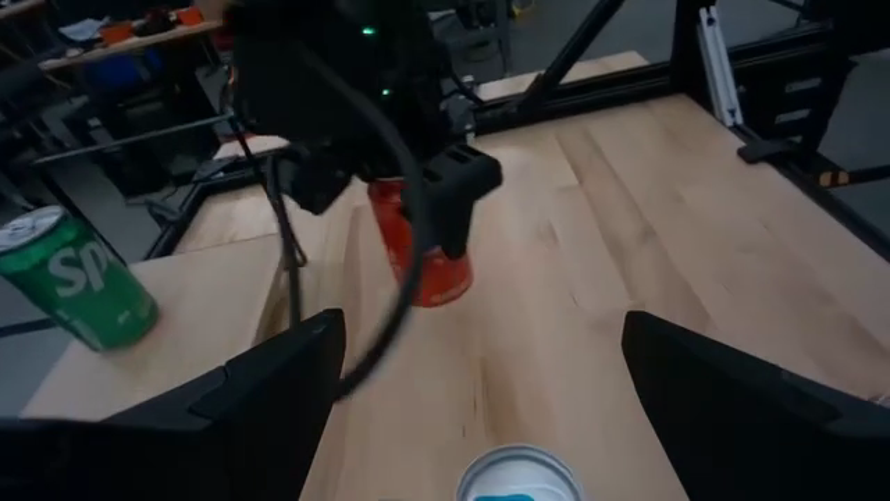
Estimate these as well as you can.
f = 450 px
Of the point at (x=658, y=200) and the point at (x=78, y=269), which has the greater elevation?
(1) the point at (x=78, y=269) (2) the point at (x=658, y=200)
1
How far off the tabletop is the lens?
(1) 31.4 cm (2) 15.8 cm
1
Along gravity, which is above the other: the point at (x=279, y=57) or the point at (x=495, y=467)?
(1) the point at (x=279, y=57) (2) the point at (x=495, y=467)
1
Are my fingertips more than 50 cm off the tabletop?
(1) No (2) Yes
1
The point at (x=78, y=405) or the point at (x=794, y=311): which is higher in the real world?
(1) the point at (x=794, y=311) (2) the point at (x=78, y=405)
2
